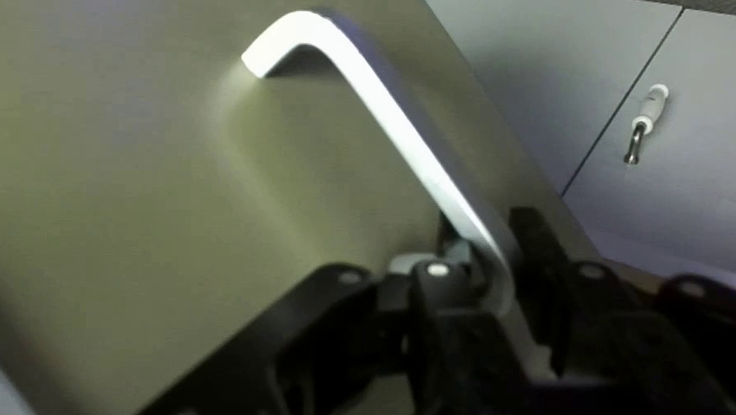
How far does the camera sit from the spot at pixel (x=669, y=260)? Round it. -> Approximately 43 cm
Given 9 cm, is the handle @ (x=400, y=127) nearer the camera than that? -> No
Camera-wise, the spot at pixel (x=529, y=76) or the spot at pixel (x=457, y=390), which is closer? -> The spot at pixel (x=457, y=390)
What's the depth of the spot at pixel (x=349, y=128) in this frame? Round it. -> Approximately 18 cm
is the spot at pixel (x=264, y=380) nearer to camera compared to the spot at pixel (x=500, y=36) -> Yes
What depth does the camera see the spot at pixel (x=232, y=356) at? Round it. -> Approximately 10 cm
